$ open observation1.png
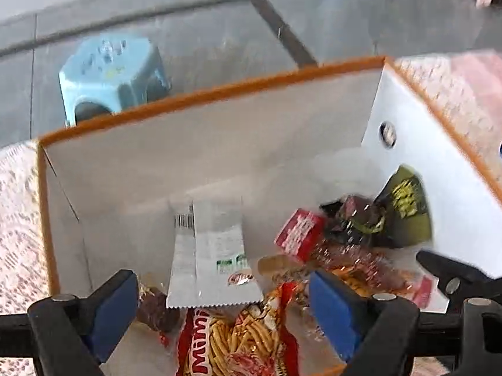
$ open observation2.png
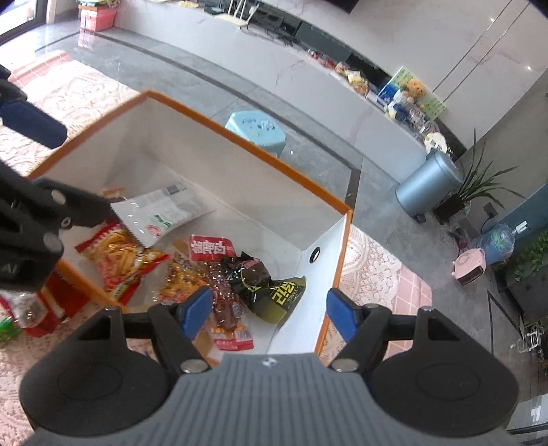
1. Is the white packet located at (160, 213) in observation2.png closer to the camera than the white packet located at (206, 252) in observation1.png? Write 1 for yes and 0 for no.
1
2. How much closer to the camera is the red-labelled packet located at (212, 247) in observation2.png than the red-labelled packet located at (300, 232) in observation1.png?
54 mm
